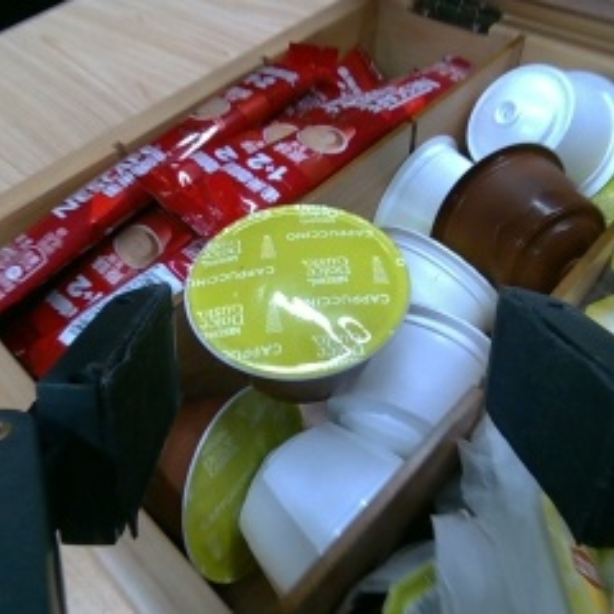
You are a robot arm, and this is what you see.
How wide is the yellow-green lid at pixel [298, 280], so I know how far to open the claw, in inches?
About 2.0 inches
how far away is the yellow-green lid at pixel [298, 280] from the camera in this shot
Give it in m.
About 0.130 metres
